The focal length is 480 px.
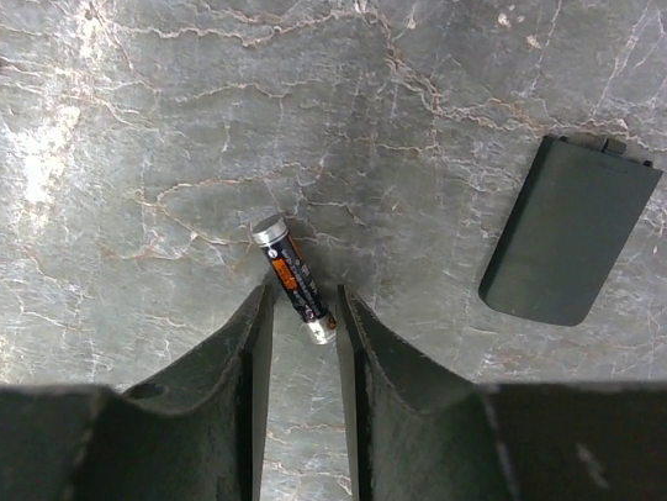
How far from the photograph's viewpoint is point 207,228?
0.465 feet

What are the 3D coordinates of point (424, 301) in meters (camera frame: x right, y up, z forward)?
(0.030, -0.017, 0.161)

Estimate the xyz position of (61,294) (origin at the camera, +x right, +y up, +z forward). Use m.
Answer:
(-0.084, -0.013, 0.144)

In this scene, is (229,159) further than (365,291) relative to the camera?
No

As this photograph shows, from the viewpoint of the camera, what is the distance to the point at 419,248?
15.3 centimetres

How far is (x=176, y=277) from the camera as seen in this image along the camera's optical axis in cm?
14.6

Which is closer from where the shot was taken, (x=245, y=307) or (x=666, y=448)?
(x=666, y=448)

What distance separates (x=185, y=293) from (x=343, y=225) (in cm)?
5.3

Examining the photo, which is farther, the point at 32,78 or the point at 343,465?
the point at 343,465

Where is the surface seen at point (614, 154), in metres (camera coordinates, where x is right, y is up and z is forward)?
(0.082, 0.028, 0.143)

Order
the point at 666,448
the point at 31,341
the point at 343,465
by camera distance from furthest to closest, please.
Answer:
the point at 343,465
the point at 31,341
the point at 666,448

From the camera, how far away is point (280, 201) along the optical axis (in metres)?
0.141

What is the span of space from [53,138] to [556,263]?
0.153 meters

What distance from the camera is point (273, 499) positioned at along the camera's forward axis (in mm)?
187

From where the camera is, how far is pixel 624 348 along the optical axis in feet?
0.588

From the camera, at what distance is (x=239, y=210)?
0.141 meters

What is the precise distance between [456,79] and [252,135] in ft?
0.194

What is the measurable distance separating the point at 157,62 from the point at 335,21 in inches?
1.89

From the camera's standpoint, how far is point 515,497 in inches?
1.24

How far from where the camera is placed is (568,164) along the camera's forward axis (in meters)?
0.141

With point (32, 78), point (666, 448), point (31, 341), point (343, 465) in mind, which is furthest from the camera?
point (343, 465)

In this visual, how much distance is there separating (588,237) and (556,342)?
0.140 feet

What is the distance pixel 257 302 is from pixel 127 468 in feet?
0.293
